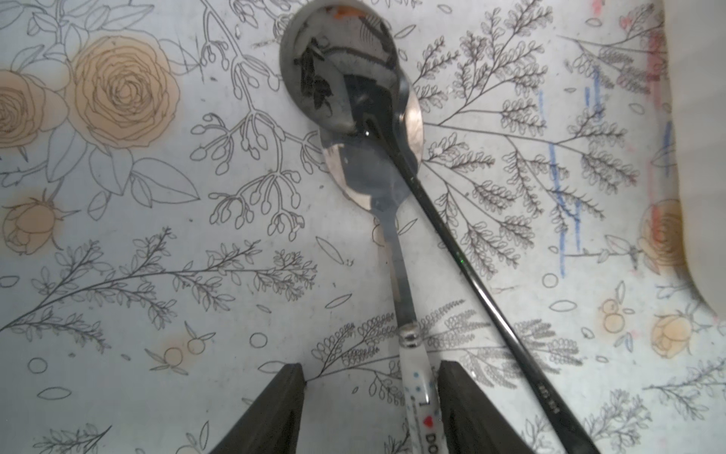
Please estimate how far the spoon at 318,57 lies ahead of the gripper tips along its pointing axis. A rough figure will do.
Estimated 4 cm.
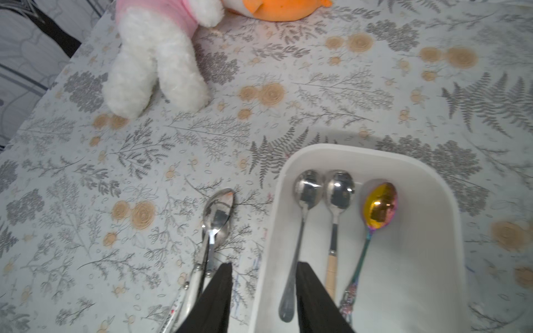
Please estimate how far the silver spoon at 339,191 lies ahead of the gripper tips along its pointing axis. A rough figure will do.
Estimated 13 cm.
